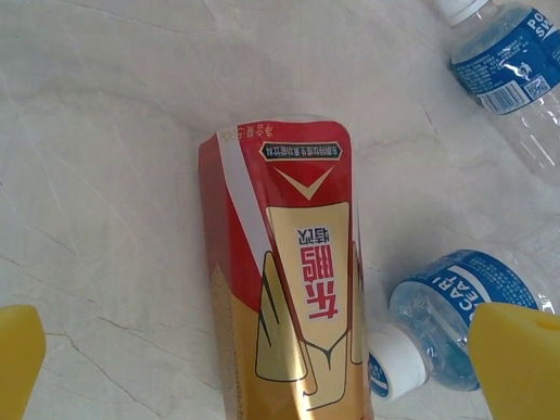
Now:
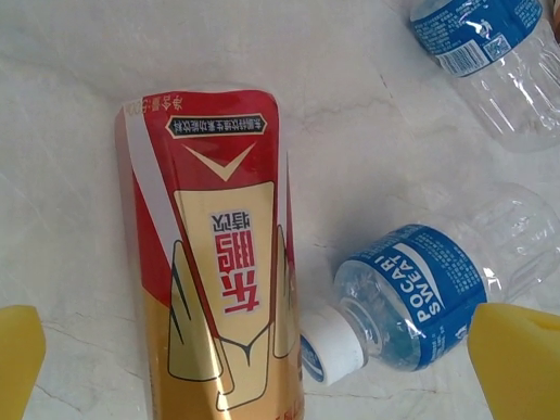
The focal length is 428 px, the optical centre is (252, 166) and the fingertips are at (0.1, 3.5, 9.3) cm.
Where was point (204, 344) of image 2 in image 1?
[291, 346]
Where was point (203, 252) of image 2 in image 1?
[290, 262]
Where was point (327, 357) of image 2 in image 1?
[392, 371]
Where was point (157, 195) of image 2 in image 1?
[250, 211]
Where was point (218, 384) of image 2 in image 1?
[303, 385]
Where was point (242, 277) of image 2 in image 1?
[323, 286]
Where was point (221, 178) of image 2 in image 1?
[305, 197]
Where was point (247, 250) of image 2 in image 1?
[328, 262]
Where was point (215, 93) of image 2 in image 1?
[300, 123]
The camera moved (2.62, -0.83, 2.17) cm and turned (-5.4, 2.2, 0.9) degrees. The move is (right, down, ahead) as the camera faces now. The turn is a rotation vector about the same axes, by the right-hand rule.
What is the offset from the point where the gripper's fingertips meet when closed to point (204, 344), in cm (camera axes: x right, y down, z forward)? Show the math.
Same point in image 1: (291, 346)
Lens distortion: small
Corrected for the turn = (291, 346) rotated by (5.4, -2.2, -0.9) degrees = (276, 299)
Disparity in x = 276 - 204 = 72 px
Pixels from centre = 276 - 252 = 24 px
Depth = (focal length × move right - pixels from centre × move ahead) / disparity = (428 × 2.62 - 24 × 2.17) / 72 = (1121.36 - 52.08) / 72 = 1069.28 / 72 = 14.9 cm
Right of the camera = (x - centre x) × depth / focal length = (204 - 252) × 14.9 / 428 = -1.7 cm
Down from the camera = (y - centre y) × depth / focal length = (344 - 166) × 14.9 / 428 = 6.2 cm
Offset = (right, down, depth) - fingertips = (-1.7, 6.2, 14.9) - (0.1, 3.5, 9.3) = (-1.8, 2.7, 5.6) cm
Between the fingers? no
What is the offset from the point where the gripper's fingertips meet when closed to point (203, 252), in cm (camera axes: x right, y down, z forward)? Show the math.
Same point in image 1: (290, 262)
Lens distortion: small
Corrected for the turn = (290, 262) rotated by (5.4, -2.2, -0.9) degrees = (274, 220)
Disparity in x = 274 - 203 = 71 px
Pixels from centre = 274 - 252 = 22 px
Depth = (focal length × move right - pixels from centre × move ahead) / disparity = (428 × 2.62 - 22 × 2.17) / 71 = (1121.36 - 47.74) / 71 = 1073.62 / 71 = 15.1 cm
Right of the camera = (x - centre x) × depth / focal length = (203 - 252) × 15.1 / 428 = -1.7 cm
Down from the camera = (y - centre y) × depth / focal length = (252 - 166) × 15.1 / 428 = 3.0 cm
Offset = (right, down, depth) - fingertips = (-1.7, 3.0, 15.1) - (0.1, 3.5, 9.3) = (-1.8, -0.5, 5.8) cm
Between the fingers? no
